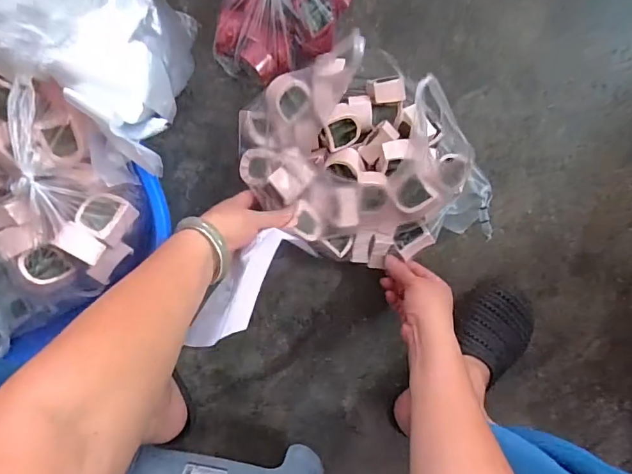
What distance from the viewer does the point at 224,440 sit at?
0.668 meters

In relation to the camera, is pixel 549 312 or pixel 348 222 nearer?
pixel 348 222

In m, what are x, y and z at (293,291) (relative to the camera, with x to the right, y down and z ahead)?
(-0.032, 0.078, 0.630)

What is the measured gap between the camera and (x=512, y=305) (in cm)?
59.1

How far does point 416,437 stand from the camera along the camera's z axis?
39.4 centimetres

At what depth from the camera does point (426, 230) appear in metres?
0.551

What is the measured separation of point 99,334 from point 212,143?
377mm

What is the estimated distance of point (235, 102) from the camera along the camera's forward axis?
58.6cm

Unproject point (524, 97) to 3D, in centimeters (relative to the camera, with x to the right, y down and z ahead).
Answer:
(27.1, -18.0, 57.4)

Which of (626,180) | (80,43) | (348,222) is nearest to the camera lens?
(80,43)

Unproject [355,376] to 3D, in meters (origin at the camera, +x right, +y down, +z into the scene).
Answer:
(0.057, 0.203, 0.641)

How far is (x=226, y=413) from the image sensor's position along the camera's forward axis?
664 millimetres

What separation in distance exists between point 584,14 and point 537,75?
90 millimetres

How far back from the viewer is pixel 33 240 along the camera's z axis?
43.0 cm

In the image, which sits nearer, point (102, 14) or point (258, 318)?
point (102, 14)

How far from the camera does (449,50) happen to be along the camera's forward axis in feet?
1.822

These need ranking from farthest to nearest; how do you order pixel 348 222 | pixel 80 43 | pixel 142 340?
pixel 348 222 > pixel 80 43 > pixel 142 340

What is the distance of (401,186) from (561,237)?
26.9cm

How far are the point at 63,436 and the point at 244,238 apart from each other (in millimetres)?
280

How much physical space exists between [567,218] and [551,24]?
0.828 ft

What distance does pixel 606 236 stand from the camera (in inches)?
23.56

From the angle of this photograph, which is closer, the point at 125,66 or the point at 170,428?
the point at 125,66

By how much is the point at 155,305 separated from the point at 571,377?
1.959ft
